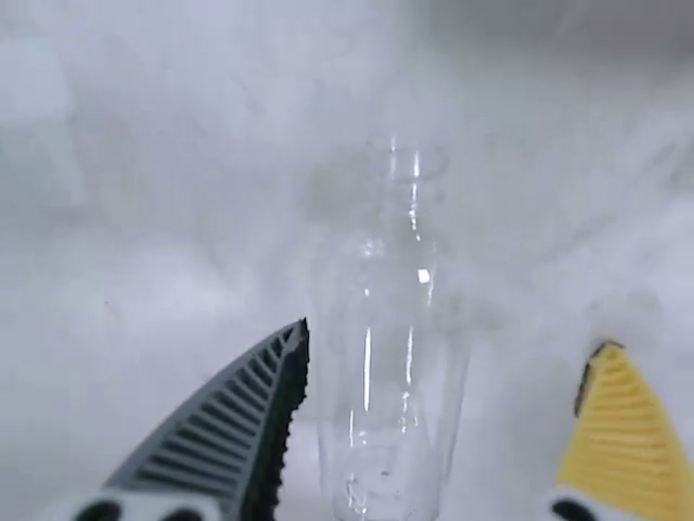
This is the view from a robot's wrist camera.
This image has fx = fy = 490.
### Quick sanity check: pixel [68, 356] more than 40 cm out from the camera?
no

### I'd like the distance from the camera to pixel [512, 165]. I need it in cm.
13.3 cm

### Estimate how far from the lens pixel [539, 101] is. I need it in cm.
12.6 cm

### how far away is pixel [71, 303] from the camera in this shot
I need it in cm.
15.6 cm

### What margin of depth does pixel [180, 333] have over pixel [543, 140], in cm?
3.0 cm

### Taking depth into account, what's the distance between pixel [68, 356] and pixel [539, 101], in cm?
16.5 cm

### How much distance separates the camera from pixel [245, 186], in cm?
13.8 cm

